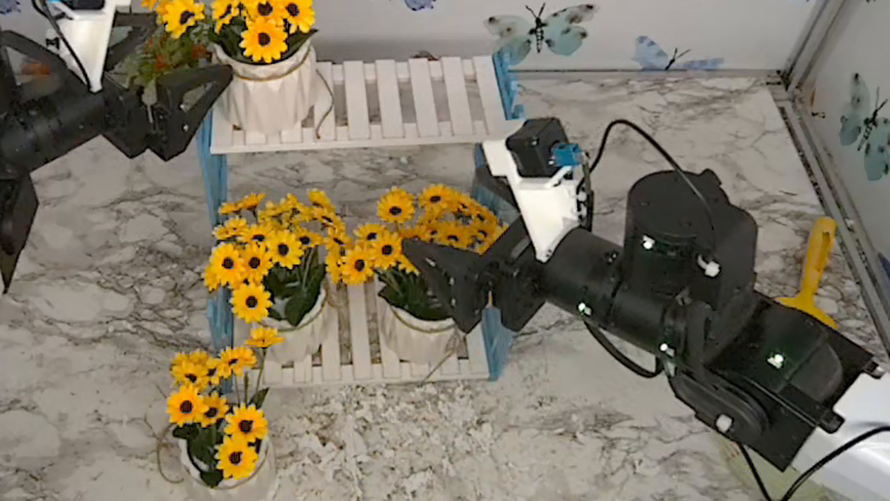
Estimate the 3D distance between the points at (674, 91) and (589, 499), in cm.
59.3
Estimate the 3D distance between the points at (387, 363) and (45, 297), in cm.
39.9
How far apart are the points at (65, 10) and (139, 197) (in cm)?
51.5
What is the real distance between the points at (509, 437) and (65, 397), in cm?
46.6
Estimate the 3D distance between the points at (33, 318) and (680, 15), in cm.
89.7
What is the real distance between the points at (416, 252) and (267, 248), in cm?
22.6
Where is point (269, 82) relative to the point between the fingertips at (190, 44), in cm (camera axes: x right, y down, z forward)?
6.3, 2.9, 2.3
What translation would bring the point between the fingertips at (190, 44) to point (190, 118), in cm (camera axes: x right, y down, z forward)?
0.6, 6.3, -4.1
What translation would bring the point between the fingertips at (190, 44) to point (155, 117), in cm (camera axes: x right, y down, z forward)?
-1.4, 6.4, -7.5
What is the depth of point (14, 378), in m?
0.950
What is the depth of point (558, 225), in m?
0.599
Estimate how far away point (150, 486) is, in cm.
87.9
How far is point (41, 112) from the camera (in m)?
0.634
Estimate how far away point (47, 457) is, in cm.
90.0
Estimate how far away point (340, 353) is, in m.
0.956
